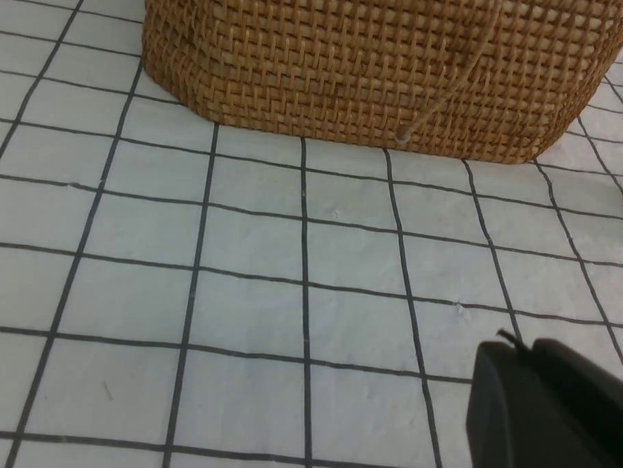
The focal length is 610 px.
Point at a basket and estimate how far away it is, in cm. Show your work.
Location: (388, 52)
Endpoints: (144, 70), (607, 70)
Apparent size = 607 - 144 = 463 px
Physical size ≈ 25.4 cm
Depth = focal length * physical size / apparent size = 610 * 25.4 / 463 = 33.5 cm
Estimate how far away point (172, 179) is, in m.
0.296
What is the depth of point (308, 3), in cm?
28.9
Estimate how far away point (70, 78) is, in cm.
33.6
